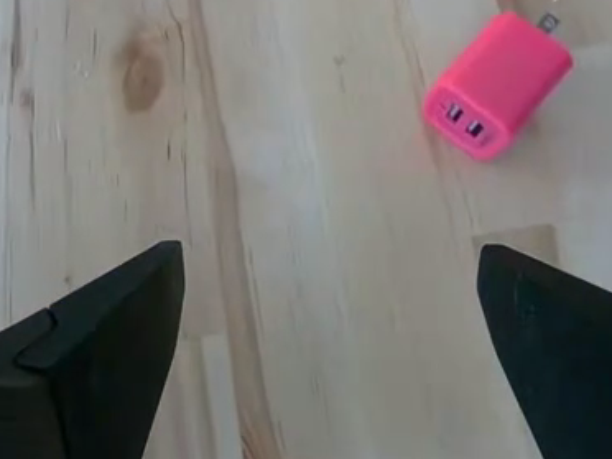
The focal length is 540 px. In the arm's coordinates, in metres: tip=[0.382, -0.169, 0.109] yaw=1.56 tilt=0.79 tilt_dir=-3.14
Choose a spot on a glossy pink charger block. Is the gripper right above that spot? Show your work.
Glossy pink charger block: at (497, 86)
Going straight down, the gripper lands at: (316, 344)
Error right in the image ≈ 0.062 m
Error up in the image ≈ 0.078 m
Image right, in the arm's axes = (cos(yaw), sin(yaw)) = (cos(1.56), sin(1.56)) = (0.011, 1.000)
Image up, in the arm's axes = (-sin(yaw), cos(yaw)) = (-1.000, 0.011)
Move = error right · image right + error up · image up = 0.062 · (0.011, 1.000) + 0.078 · (-1.000, 0.011) = (-0.077, 0.063) m
New position = tip + move = (0.382, -0.169) + (-0.077, 0.063) = (0.305, -0.106) m
Distance to move = √((-0.077)² + 0.063²) = 0.099 m
Lined up (within 0.02 m)? 0.099 ≥ 0.02, so no
